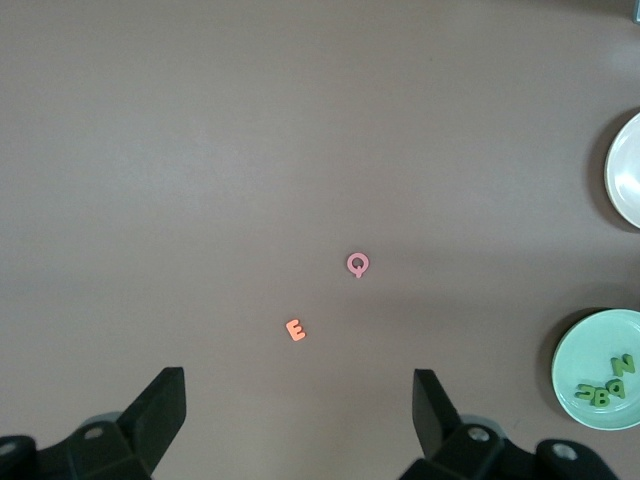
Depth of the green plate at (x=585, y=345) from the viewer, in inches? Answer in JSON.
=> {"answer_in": 24.7}
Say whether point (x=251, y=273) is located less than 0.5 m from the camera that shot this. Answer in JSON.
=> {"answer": false}
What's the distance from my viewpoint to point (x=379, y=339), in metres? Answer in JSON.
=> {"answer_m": 0.623}
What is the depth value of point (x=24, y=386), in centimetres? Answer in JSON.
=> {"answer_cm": 62.0}
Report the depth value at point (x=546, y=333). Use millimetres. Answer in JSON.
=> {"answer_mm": 628}
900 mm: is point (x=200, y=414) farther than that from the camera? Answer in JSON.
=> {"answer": false}
